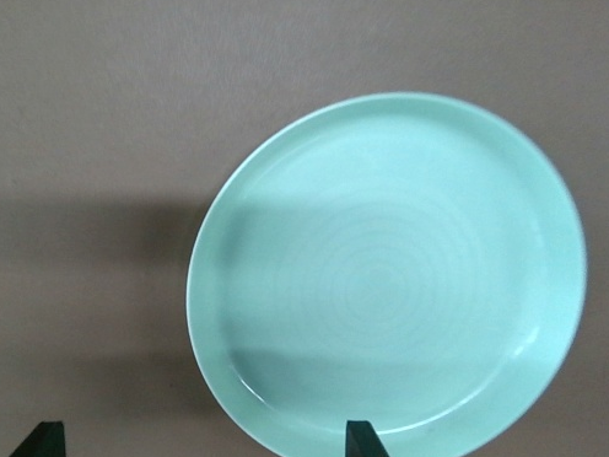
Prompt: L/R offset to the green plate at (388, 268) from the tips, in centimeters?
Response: right: 8.6 cm

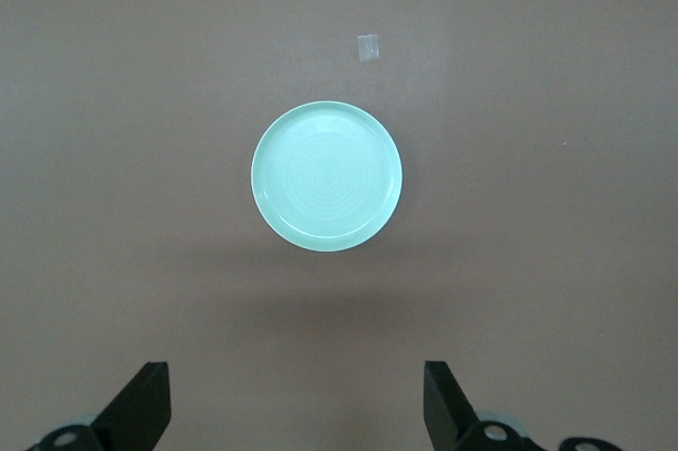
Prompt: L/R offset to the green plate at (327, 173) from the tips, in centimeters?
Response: right: 1.3 cm

